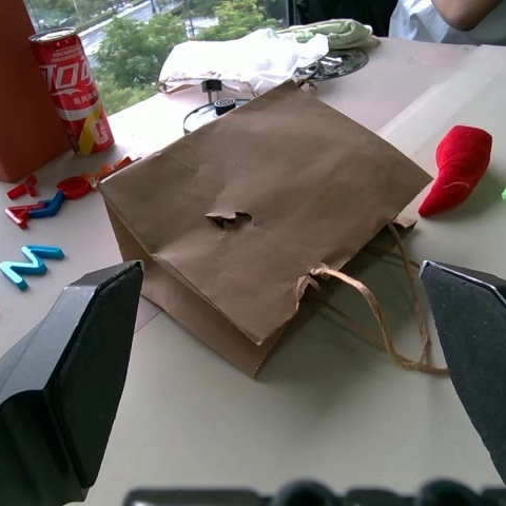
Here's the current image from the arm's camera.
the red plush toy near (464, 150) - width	35mm
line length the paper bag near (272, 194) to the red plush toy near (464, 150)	199mm
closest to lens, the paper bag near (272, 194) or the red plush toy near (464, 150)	the paper bag
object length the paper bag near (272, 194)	206mm
